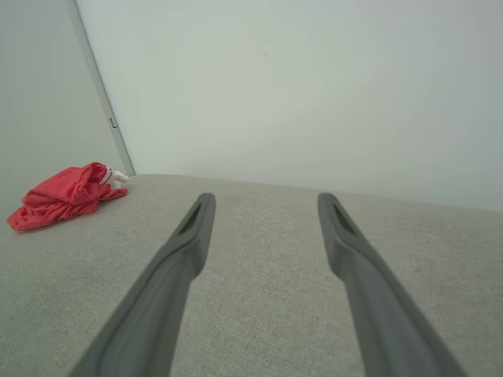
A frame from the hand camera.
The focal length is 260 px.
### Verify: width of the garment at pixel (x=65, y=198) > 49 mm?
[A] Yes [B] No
A

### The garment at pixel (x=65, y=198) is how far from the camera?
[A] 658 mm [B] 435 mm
B

